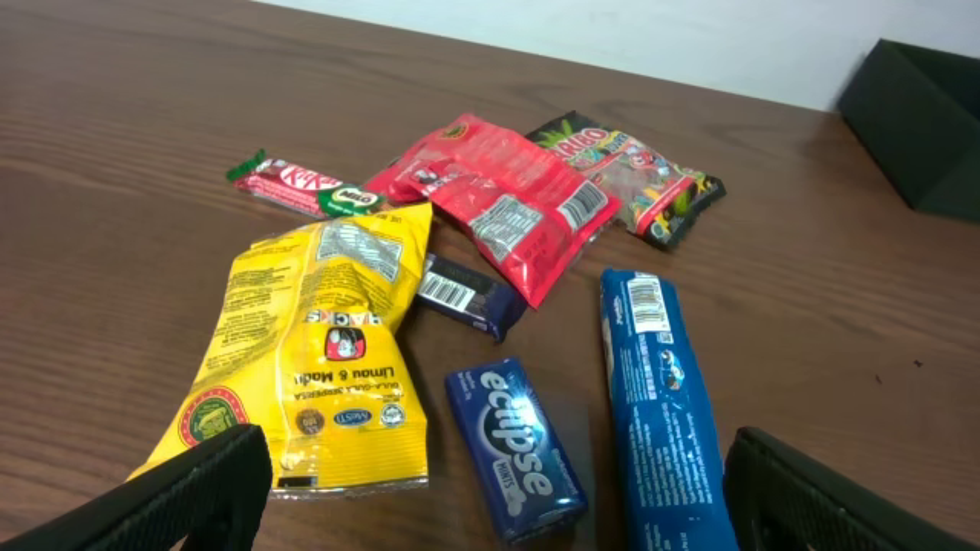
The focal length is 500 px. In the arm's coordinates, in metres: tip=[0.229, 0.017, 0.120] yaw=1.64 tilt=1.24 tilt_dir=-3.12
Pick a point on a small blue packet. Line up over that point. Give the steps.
Small blue packet: at (668, 450)
Where the gripper would land: below the image
Offset right in the image ≈ 0.088 m
Offset up in the image ≈ 0.051 m
Image right, in the arm's axes = (cos(yaw), sin(yaw)) = (cos(1.64), sin(1.64)) = (-0.069, 0.998)
Image up, in the arm's axes = (-sin(yaw), cos(yaw)) = (-0.998, -0.069)
Move = offset right × image right + offset up × image up = 0.088 × (-0.069, 0.998) + 0.051 × (-0.998, -0.069) = (-0.057, 0.084) m
Goal = tip + move = (0.229, 0.017) + (-0.057, 0.084) = (0.172, 0.101) m
Distance to move = √((-0.057)² + 0.084²) = 0.102 m
Lined up to begin with (within 0.02 m)? 0.102 ≥ 0.02, so no
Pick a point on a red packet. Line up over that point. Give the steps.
Red packet: at (529, 207)
Where the gripper would land: below the image
Offset right in the image ≈ 0.035 m
Offset up in the image ≈ 0.208 m
Image right, in the arm's axes = (cos(yaw), sin(yaw)) = (cos(1.64), sin(1.64)) = (-0.069, 0.998)
Image up, in the arm's axes = (-sin(yaw), cos(yaw)) = (-0.998, -0.069)
Move = offset right × image right + offset up × image up = 0.035 × (-0.069, 0.998) + 0.208 × (-0.998, -0.069) = (-0.210, 0.021) m
Goal = tip + move = (0.229, 0.017) + (-0.210, 0.021) = (0.019, 0.038) m
Distance to move = √((-0.210)² + 0.021²) = 0.211 m
Lined up to begin with (within 0.02 m)? 0.211 ≥ 0.02, so no
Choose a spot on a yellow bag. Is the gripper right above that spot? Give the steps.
Yellow bag: at (300, 375)
Where the gripper would land: below the image
Offset right in the image ≈ -0.066 m
Offset up in the image ≈ 0.070 m
Image right, in the arm's axes = (cos(yaw), sin(yaw)) = (cos(1.64), sin(1.64)) = (-0.069, 0.998)
Image up, in the arm's axes = (-sin(yaw), cos(yaw)) = (-0.998, -0.069)
Move = offset right × image right + offset up × image up = -0.066 × (-0.069, 0.998) + 0.070 × (-0.998, -0.069) = (-0.065, -0.071) m
Goal = tip + move = (0.229, 0.017) + (-0.065, -0.071) = (0.164, -0.054) m
Distance to move = √((-0.065)² + (-0.071)²) = 0.096 m
Lined up (within 0.02 m)? 0.096 ≥ 0.02, so no
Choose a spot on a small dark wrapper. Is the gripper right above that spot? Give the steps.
Small dark wrapper: at (461, 293)
Where the gripper would land: below the image
Offset right in the image ≈ -0.002 m
Offset up in the image ≈ 0.147 m
Image right, in the arm's axes = (cos(yaw), sin(yaw)) = (cos(1.64), sin(1.64)) = (-0.069, 0.998)
Image up, in the arm's axes = (-sin(yaw), cos(yaw)) = (-0.998, -0.069)
Move = offset right × image right + offset up × image up = -0.002 × (-0.069, 0.998) + 0.147 × (-0.998, -0.069) = (-0.147, -0.012) m
Goal = tip + move = (0.229, 0.017) + (-0.147, -0.012) = (0.082, 0.005) m
Distance to move = √((-0.147)² + (-0.012)²) = 0.147 m
Lined up (within 0.02 m)? 0.147 ≥ 0.02, so no
